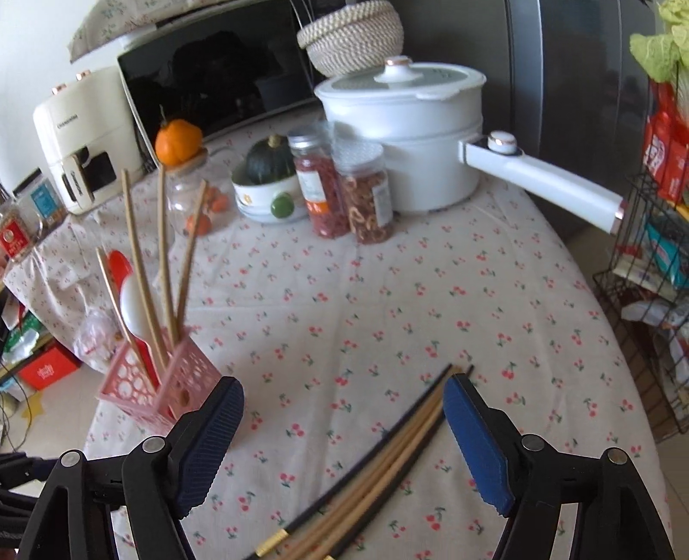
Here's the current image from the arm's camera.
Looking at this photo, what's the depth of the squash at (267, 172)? approximately 440 millimeters
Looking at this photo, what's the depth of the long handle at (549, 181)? approximately 278 millimeters
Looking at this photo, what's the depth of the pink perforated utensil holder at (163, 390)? approximately 187 millimeters
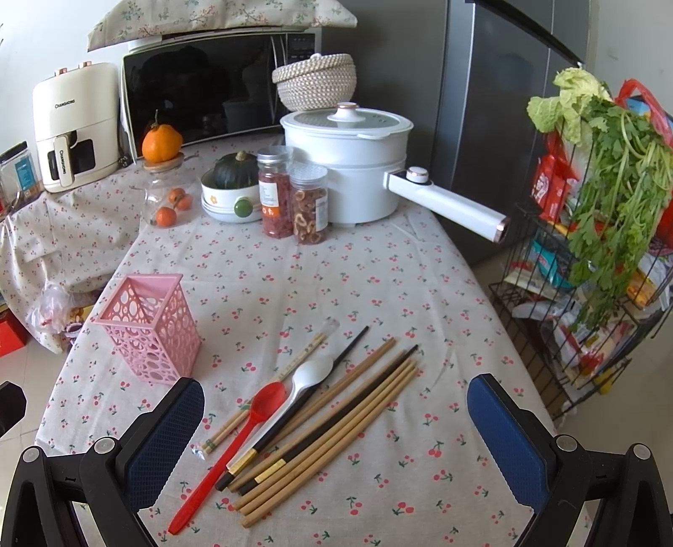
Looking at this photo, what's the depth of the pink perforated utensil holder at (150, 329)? approximately 233 millimeters
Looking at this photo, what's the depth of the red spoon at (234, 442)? approximately 253 millimeters
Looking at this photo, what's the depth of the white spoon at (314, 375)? approximately 309 millimeters
